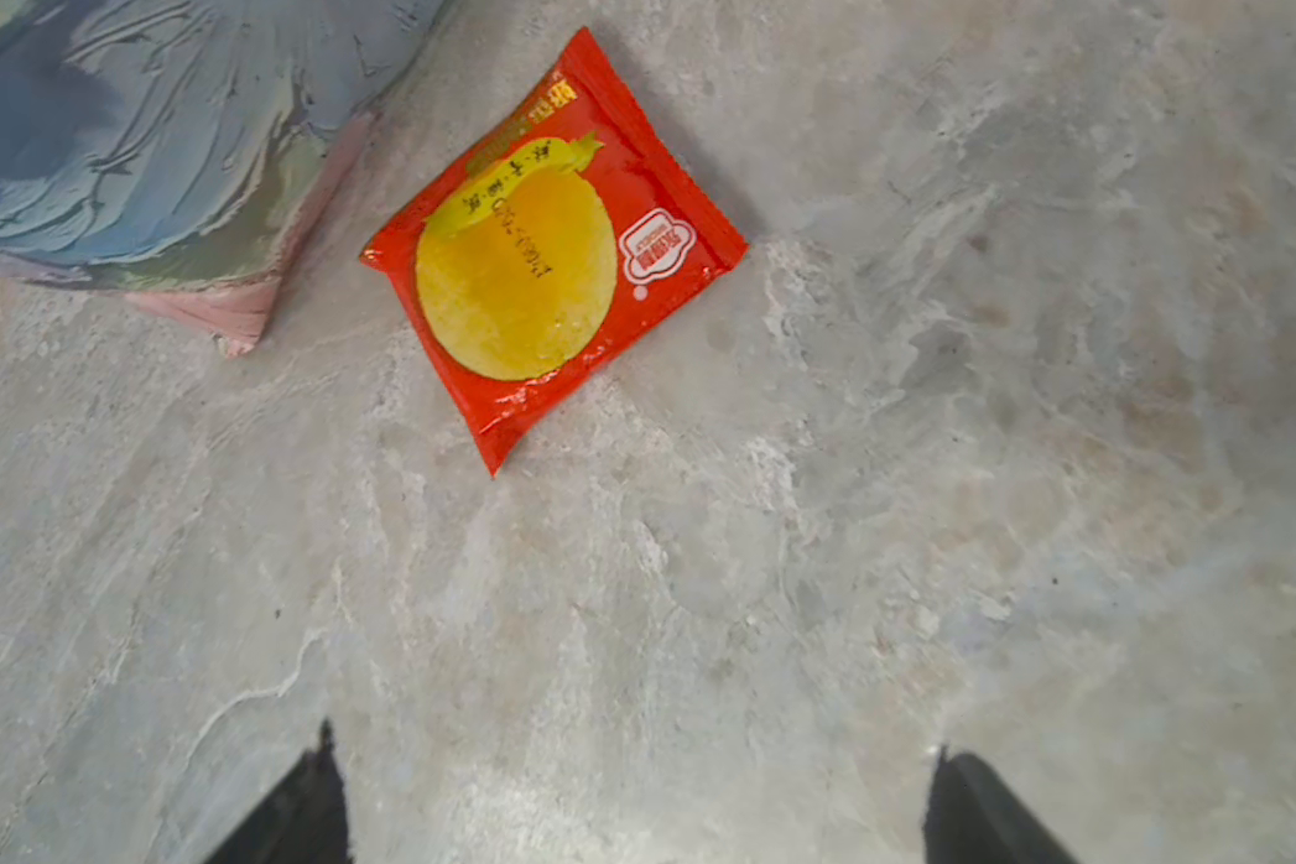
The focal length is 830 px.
A gripper closing on the small red packet needs an opening of about 9 cm.
Looking through the camera, the small red packet is about 24 cm away.
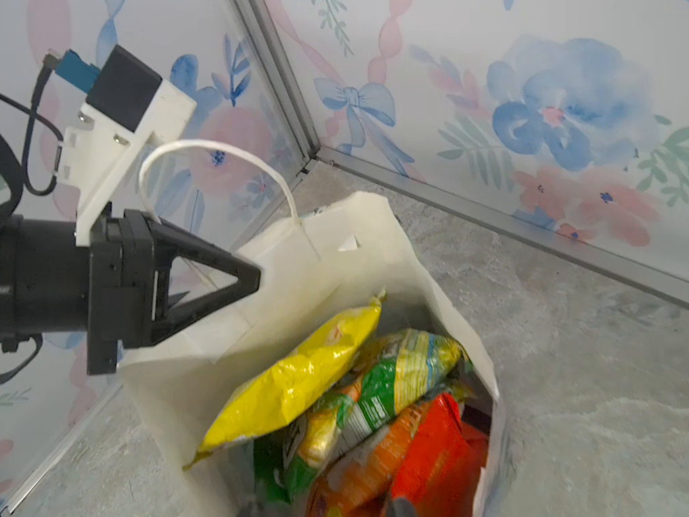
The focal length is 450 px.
A gripper closing on the yellow bag needs an opening of about 3 cm.
Looking through the camera, the yellow bag is about 26 cm away.
